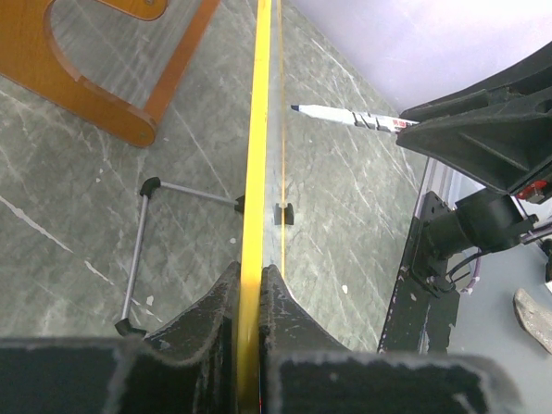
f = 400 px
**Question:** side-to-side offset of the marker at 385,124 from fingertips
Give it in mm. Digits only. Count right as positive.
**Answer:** +79

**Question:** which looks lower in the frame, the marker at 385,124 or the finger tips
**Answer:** the finger tips

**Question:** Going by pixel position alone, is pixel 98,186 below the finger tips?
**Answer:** no

